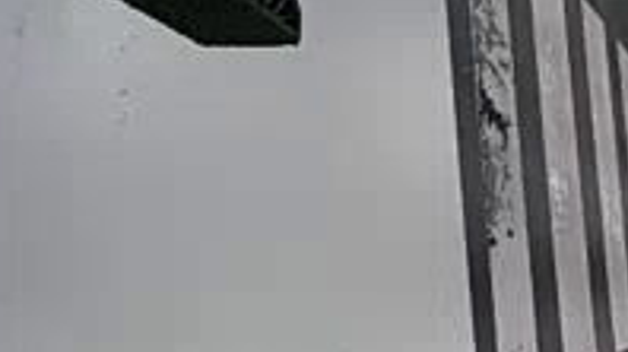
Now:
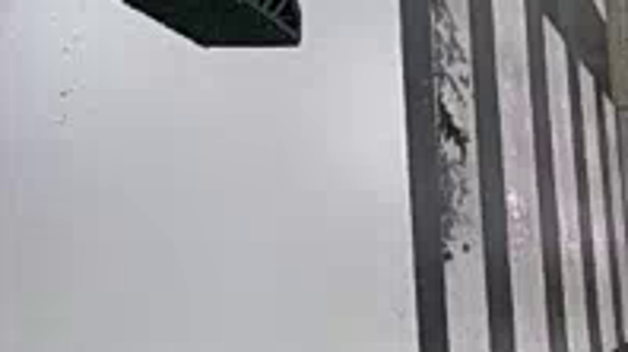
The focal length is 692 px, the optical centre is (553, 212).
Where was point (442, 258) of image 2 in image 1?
[487, 244]
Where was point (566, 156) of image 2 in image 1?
[607, 139]
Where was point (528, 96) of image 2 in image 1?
[568, 79]
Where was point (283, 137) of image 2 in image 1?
[337, 130]
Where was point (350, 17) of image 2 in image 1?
[398, 5]
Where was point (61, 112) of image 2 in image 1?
[121, 112]
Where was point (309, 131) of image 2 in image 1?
[361, 123]
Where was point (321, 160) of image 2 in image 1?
[374, 151]
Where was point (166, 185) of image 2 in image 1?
[225, 182]
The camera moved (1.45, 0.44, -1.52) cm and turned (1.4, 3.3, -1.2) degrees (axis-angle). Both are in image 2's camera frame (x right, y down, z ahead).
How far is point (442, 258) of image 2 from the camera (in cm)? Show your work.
Match in image 1: (487, 244)
Lens distortion: small
Without the rotation = (487, 244) rotated by (-1.4, -3.3, 1.2) degrees = (446, 259)
Parallax in x = 446 - 442 = 4 px, too small to triangulate
Estimated depth ≈ 255.6 cm
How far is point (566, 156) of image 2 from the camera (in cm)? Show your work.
Match in image 1: (607, 139)
Lens distortion: small
Without the rotation = (607, 139) rotated by (-1.4, -3.3, 1.2) degrees = (568, 157)
Parallax in x = 568 - 566 = 2 px, too small to triangulate
Estimated depth ≈ 454.3 cm
